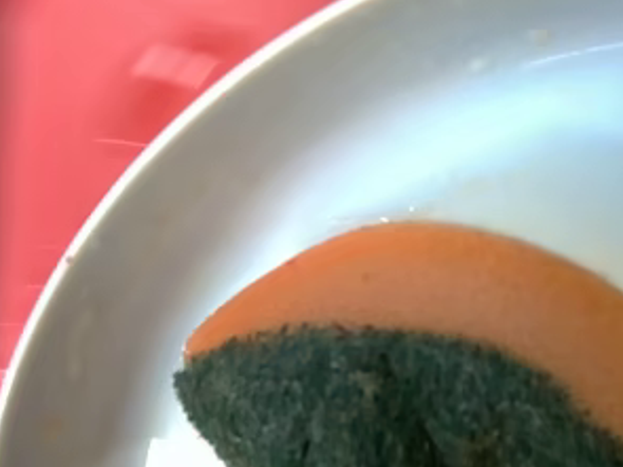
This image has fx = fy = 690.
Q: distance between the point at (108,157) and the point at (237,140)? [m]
0.024 m
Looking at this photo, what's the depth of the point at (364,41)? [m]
0.087 m
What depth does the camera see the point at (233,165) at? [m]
0.094 m
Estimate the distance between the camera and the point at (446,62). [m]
0.086 m
